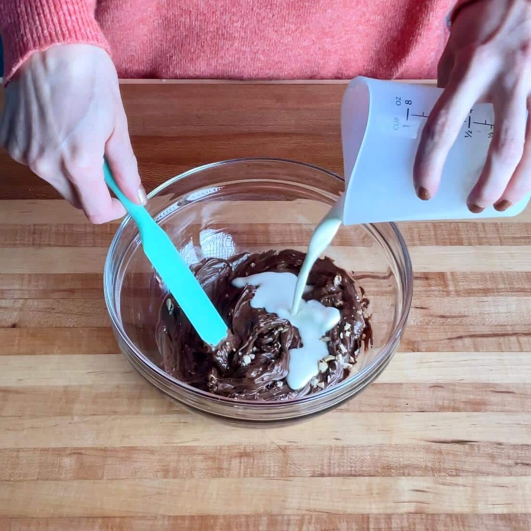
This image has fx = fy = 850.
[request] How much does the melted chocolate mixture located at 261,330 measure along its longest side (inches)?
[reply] approx. 6.1 inches
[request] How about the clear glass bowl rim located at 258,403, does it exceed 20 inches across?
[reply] no
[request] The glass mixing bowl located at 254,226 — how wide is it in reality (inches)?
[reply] approx. 9.6 inches
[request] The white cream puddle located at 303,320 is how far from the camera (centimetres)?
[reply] approx. 63.9 centimetres
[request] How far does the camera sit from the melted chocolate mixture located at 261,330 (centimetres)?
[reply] approx. 62.9 centimetres
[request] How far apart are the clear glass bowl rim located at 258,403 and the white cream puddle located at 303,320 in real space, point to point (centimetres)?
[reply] approx. 10.7 centimetres
